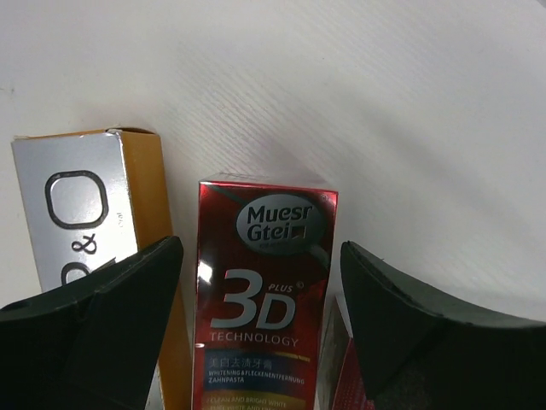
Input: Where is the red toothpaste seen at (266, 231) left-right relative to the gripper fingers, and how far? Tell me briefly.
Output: 0.3 centimeters right or so.
